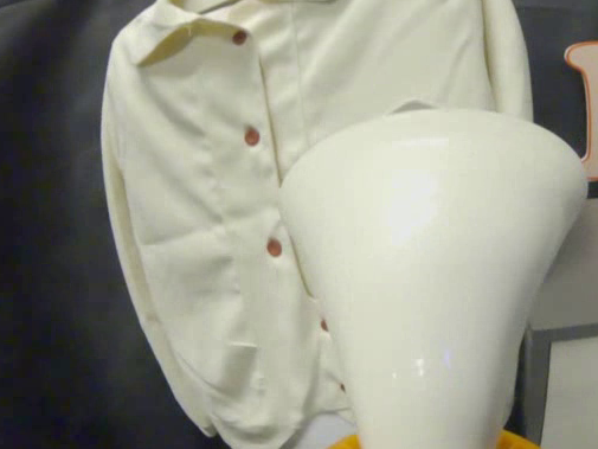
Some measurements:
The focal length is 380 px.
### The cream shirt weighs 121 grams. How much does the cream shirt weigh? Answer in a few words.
121 grams

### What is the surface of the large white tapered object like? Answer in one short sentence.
It is smooth and glossy, with shiny reflections of light.

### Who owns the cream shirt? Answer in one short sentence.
The photo can't tell me who owns the shirt.

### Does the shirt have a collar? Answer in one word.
Yes

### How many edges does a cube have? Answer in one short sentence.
A cube has twelve edges.

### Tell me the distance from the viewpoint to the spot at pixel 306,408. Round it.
Somewhere near 39 centimetres.

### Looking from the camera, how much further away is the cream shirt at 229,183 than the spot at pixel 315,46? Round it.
That's about 6 centimetres.

